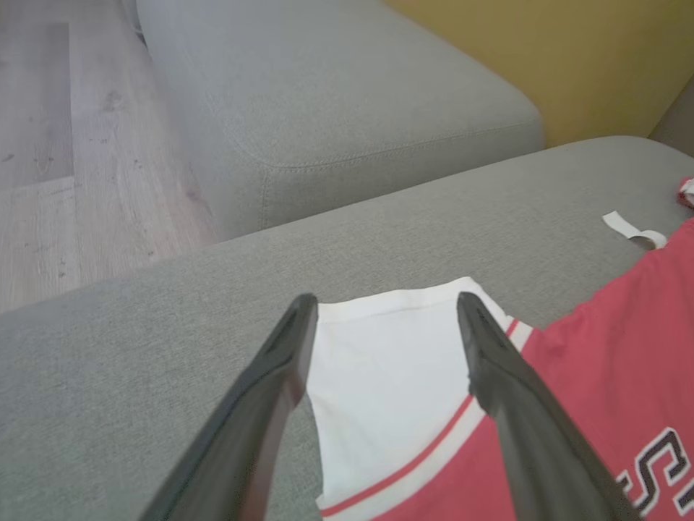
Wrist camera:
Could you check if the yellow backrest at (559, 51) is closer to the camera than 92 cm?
Yes.
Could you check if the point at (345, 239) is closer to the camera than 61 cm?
Yes.
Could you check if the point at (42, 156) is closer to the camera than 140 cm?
Yes.
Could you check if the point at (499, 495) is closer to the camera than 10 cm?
No.
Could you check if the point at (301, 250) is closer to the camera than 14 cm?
No.
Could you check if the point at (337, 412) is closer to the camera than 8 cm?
No.
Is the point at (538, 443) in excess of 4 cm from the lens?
Yes.
